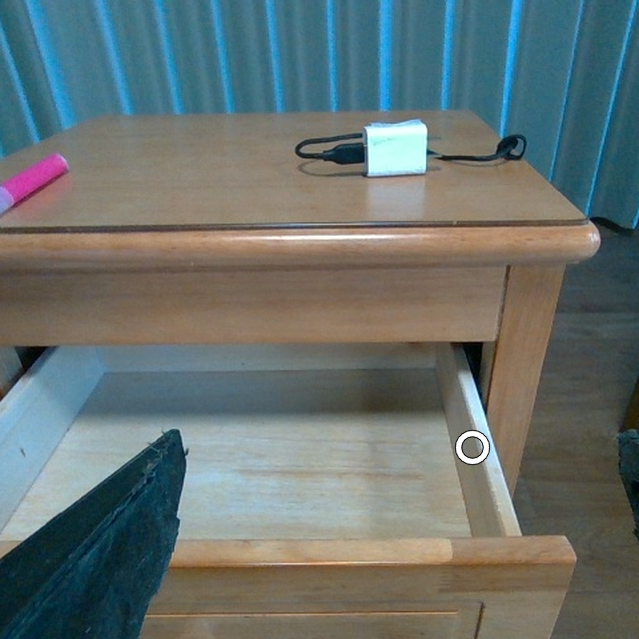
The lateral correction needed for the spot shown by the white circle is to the right.
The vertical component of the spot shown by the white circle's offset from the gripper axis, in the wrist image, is 0.18 metres down.
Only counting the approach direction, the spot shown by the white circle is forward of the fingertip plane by 0.19 metres.
